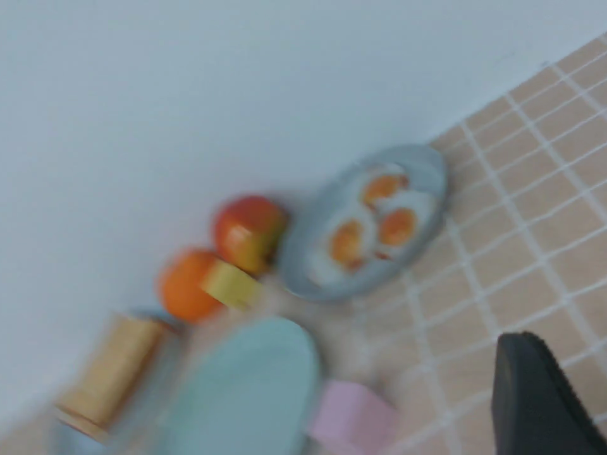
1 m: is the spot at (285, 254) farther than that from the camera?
No
